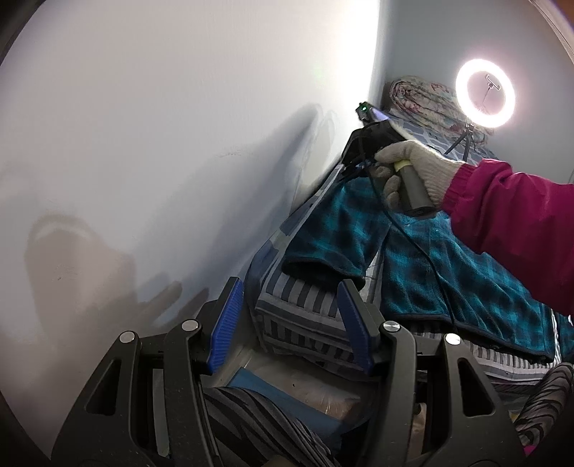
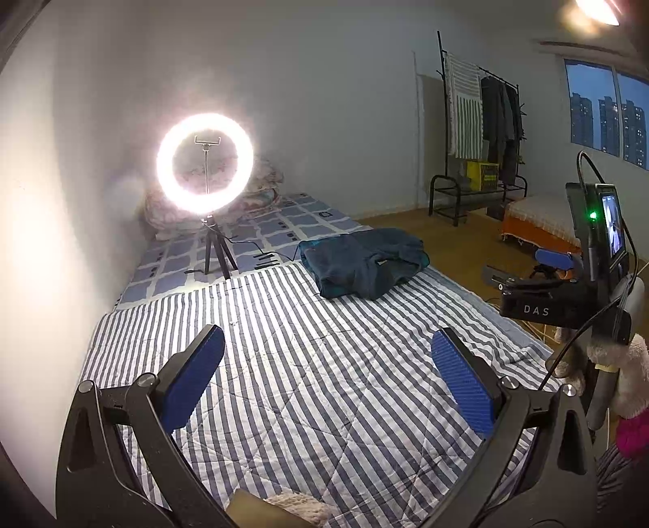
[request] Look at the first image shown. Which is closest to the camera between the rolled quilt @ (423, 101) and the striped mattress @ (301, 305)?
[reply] striped mattress
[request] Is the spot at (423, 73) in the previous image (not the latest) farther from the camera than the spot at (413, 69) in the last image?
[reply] no
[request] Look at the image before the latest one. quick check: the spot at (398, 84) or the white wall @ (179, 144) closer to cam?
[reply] white wall @ (179, 144)
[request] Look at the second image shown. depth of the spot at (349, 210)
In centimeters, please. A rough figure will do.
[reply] 207
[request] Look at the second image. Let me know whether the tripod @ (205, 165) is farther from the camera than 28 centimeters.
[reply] yes
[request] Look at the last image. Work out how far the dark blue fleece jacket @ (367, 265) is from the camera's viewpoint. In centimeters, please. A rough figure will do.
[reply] 59
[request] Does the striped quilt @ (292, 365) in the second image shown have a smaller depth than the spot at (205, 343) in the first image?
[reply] no
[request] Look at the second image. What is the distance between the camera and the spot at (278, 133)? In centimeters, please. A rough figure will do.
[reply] 159
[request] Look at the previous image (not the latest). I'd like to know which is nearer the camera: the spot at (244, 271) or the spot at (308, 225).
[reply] spot at (244, 271)
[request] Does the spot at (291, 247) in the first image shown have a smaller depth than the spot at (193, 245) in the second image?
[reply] yes
